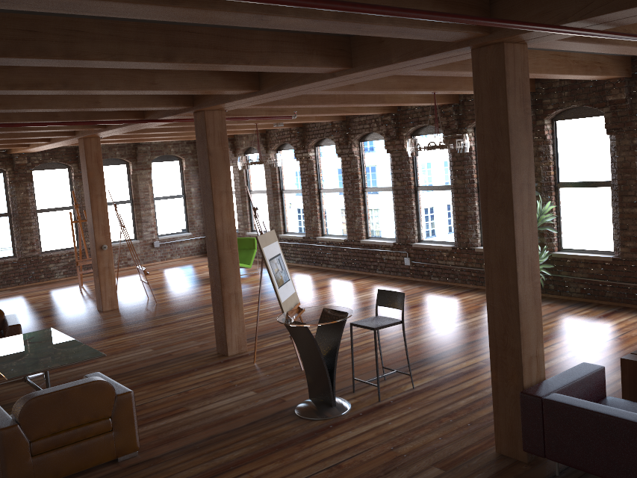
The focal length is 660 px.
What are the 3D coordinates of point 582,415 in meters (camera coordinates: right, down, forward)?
(1.74, 1.16, 4.36)

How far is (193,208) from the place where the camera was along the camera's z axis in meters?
18.2

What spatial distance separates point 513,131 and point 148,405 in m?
4.57

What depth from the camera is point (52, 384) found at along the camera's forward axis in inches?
312

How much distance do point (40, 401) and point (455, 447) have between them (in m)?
3.26

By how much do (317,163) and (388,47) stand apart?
363 inches

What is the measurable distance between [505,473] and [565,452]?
514 mm

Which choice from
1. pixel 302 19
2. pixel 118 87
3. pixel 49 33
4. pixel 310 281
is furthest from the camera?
pixel 310 281

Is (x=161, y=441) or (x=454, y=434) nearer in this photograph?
(x=454, y=434)

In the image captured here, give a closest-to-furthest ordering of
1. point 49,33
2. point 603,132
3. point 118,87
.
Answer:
point 49,33 → point 118,87 → point 603,132

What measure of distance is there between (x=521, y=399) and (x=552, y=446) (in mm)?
366

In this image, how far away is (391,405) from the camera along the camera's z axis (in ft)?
20.7

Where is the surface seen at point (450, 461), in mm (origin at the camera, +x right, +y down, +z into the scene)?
(1007, 1695, 5071)

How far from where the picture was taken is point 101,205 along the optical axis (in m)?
11.8

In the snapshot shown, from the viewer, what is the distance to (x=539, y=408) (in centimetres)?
463

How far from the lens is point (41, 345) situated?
7.50 m

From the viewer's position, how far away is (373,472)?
16.5ft

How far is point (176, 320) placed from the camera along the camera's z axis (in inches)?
421

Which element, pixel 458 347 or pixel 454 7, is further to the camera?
pixel 458 347

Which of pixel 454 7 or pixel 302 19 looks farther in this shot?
pixel 454 7

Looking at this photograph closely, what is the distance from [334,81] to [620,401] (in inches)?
142

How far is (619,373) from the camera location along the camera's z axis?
661 centimetres

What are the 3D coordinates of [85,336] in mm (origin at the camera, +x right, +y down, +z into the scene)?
(-3526, 1472, 10164)
